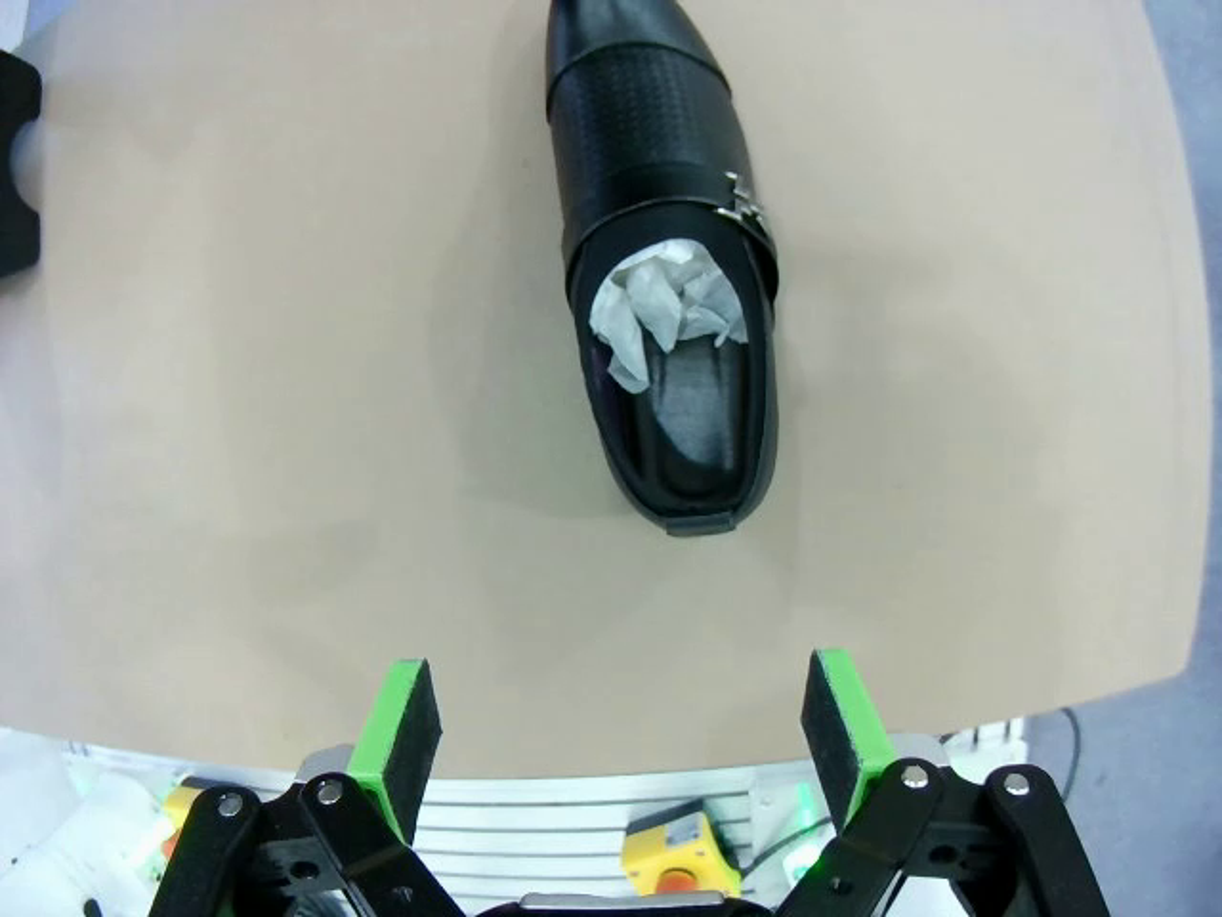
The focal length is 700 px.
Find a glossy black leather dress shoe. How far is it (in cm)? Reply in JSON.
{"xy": [646, 134], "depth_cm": 24.6}
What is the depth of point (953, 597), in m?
0.341
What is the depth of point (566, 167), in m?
0.270
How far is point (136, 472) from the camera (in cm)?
38.3
